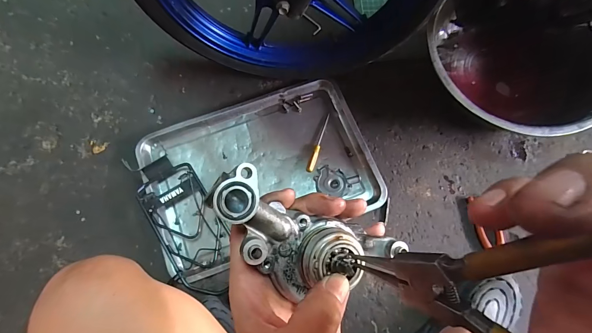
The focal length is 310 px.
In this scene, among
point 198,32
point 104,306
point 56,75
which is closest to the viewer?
point 104,306

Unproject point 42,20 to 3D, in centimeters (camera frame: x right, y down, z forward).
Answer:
(-67.1, -38.6, 81.2)

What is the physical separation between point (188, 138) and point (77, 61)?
0.380 meters

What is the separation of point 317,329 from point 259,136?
23.53 inches

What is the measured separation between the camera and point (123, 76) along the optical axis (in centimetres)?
76.4

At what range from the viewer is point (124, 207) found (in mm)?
688

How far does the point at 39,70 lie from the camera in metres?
0.777

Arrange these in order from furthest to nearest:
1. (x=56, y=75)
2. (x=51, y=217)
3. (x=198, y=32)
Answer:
1. (x=56, y=75)
2. (x=51, y=217)
3. (x=198, y=32)

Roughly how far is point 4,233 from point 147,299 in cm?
64.8

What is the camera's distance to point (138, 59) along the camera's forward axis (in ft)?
2.551

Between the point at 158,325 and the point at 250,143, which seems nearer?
the point at 158,325

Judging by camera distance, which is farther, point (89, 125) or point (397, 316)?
point (89, 125)

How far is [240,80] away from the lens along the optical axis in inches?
29.53

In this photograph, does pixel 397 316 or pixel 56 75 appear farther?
pixel 56 75

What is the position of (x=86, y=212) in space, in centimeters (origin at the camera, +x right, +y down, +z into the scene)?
(-47.0, 10.4, 68.8)

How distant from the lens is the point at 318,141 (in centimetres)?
71.2

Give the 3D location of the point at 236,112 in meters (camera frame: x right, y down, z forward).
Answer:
(-0.142, -0.130, 0.734)

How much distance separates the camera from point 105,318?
9.98 inches

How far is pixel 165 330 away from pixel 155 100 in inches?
24.08

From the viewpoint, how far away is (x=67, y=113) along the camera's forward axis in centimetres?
75.2

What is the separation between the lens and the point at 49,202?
2.275 feet

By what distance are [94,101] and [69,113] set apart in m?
0.069

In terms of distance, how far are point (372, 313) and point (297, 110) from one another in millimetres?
474
